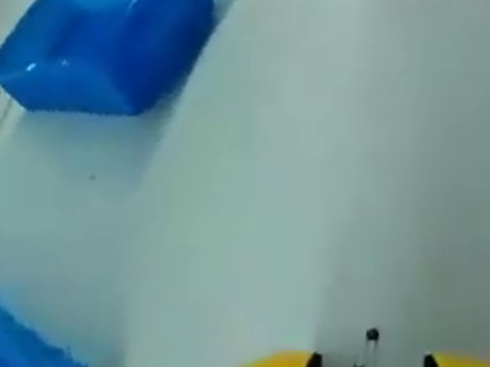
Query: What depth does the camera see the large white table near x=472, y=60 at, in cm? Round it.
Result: 16 centimetres.
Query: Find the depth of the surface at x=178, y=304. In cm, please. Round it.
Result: 15 centimetres.
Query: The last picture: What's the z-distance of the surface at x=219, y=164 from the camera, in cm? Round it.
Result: 18 centimetres.
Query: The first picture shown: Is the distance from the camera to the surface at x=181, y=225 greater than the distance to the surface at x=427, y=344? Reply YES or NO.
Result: YES.
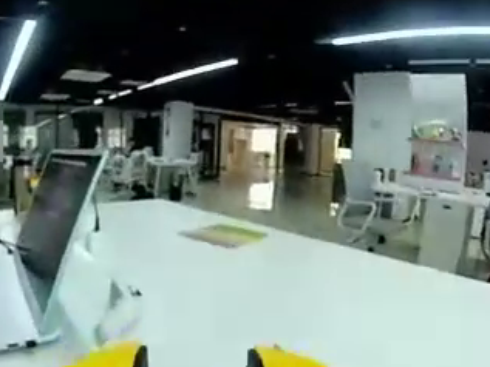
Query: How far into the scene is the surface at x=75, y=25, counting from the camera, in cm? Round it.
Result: 324 centimetres.
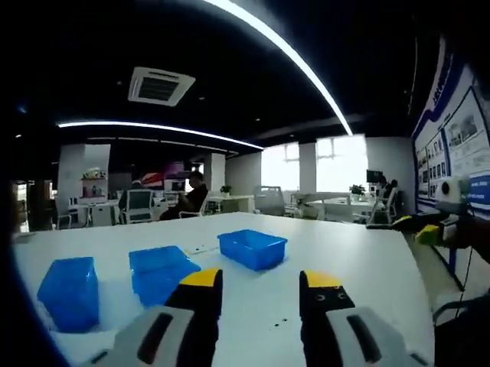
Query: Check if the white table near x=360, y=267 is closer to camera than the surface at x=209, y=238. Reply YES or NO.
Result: YES.
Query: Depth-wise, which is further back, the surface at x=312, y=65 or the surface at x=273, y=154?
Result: The surface at x=273, y=154.
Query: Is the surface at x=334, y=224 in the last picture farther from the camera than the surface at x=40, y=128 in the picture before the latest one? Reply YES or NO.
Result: NO.
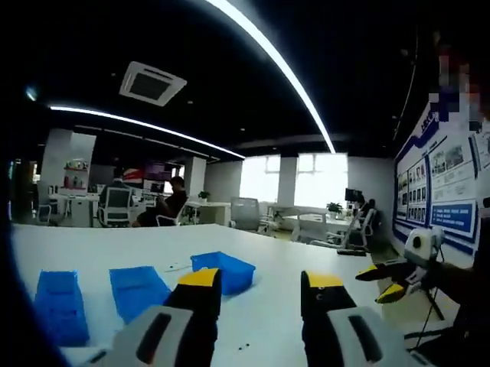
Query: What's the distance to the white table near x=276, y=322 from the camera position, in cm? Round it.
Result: 25 centimetres.
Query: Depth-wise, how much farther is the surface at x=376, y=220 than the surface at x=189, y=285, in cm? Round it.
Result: 350 centimetres.
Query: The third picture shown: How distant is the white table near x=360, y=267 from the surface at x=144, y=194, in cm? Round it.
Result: 270 centimetres.
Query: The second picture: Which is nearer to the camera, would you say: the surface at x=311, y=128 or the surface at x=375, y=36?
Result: The surface at x=375, y=36.
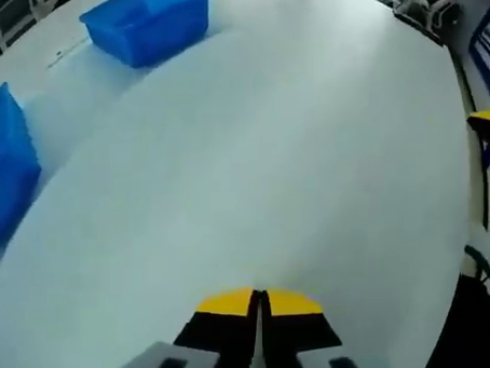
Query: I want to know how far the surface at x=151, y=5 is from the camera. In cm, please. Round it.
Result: 25 centimetres.
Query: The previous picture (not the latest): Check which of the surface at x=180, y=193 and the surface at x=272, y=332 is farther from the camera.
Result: The surface at x=180, y=193.
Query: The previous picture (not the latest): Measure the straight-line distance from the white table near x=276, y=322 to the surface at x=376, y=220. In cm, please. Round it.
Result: 472 centimetres.
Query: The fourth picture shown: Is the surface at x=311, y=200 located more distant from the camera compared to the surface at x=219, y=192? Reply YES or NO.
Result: NO.
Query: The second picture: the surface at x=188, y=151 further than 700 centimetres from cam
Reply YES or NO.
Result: NO.
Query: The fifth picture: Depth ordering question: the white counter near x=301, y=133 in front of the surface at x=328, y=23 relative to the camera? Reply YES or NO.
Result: YES.
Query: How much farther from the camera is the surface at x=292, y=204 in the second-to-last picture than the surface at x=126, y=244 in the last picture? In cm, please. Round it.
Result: 488 centimetres.
